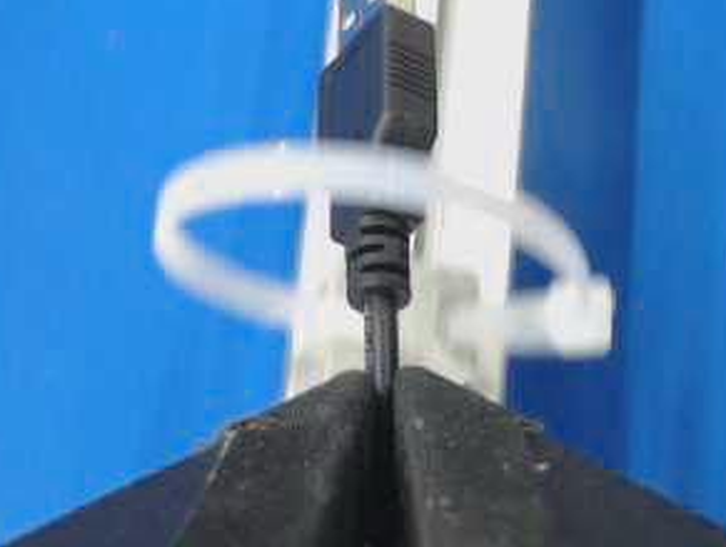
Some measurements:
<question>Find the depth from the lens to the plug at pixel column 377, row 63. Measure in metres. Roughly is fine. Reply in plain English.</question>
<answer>Along the camera's viewing axis, the plug at pixel column 377, row 63 is 0.16 metres out.</answer>
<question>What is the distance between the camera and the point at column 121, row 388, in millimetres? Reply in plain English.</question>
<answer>The camera is separated from the point at column 121, row 388 by 241 millimetres.</answer>
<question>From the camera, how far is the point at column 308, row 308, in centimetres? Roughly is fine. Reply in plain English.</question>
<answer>The distance between the lens and the point at column 308, row 308 is 21 centimetres.</answer>
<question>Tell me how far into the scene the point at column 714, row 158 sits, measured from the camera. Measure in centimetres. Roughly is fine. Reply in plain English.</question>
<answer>Measured from the camera, the point at column 714, row 158 is 27 centimetres away.</answer>
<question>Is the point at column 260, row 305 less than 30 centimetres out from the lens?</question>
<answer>yes</answer>
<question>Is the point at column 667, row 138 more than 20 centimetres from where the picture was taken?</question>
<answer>yes</answer>
